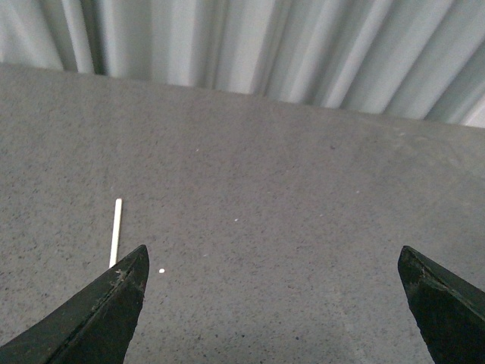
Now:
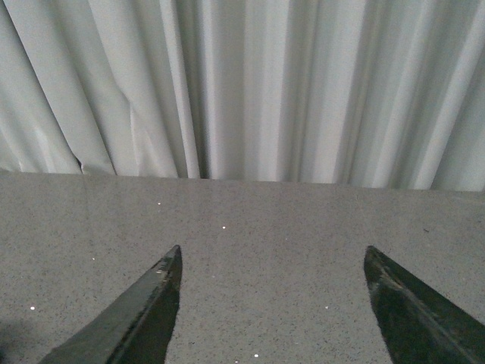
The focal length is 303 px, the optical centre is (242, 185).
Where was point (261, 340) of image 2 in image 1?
[168, 256]
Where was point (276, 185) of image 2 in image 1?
[188, 90]
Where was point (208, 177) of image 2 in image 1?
[104, 72]
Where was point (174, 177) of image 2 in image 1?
[58, 68]
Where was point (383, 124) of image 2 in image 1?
[307, 32]
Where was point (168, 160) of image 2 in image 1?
[47, 44]
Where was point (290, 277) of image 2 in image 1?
[200, 190]
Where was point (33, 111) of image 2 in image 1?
out of view
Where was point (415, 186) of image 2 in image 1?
[327, 104]
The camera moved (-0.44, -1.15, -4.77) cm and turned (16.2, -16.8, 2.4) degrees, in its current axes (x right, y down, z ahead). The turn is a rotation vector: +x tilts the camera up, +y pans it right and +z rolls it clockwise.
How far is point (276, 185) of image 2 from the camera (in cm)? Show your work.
Same point in image 1: (188, 90)
Lens distortion: small
Corrected for the turn = (188, 90) rotated by (-16.2, 16.8, -2.4) degrees = (277, 180)
Shift in y = 180 - 185 = -5 px, too small to triangulate
Depth by eye ≈ 69.9 cm
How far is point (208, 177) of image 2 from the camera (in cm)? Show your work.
Same point in image 1: (104, 72)
Lens distortion: small
Corrected for the turn = (104, 72) rotated by (-16.2, 16.8, -2.4) degrees = (204, 171)
Shift in y = 171 - 177 = -6 px, too small to triangulate
Depth by eye ≈ 75.0 cm
